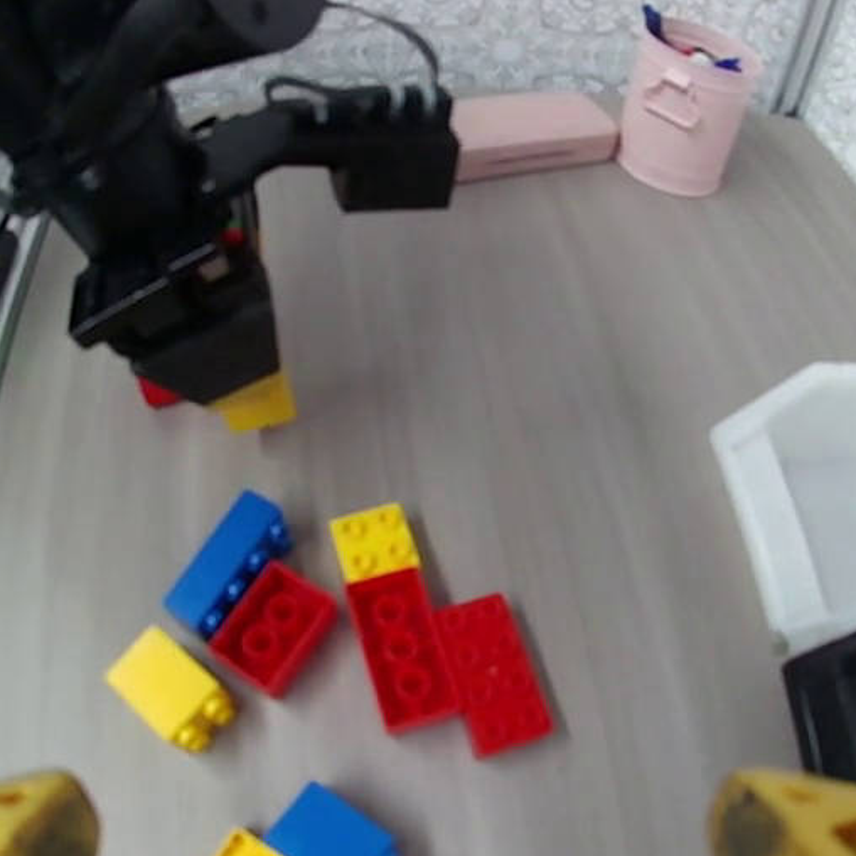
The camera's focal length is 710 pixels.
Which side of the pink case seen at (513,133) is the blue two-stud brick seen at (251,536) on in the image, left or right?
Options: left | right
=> left
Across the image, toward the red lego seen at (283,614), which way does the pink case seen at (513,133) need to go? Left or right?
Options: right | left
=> left
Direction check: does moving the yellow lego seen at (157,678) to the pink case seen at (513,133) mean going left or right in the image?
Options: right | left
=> right
